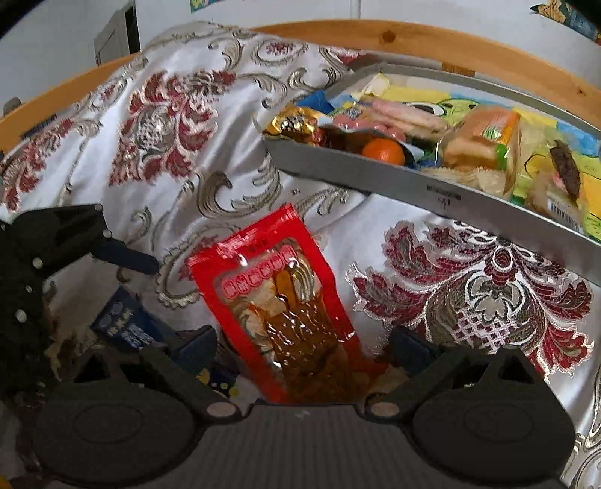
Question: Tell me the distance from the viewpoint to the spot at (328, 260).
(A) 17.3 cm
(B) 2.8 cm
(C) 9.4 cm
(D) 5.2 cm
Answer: (A)

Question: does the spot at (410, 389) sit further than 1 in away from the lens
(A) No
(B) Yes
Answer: (B)

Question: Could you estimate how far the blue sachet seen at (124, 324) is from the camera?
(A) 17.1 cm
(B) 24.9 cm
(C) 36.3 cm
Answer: (A)

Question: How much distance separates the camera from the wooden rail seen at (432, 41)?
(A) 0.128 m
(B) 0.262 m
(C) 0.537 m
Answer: (B)

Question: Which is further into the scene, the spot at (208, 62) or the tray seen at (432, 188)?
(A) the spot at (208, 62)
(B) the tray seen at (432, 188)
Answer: (A)

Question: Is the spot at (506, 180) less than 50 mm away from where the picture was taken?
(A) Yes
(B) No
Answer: (B)

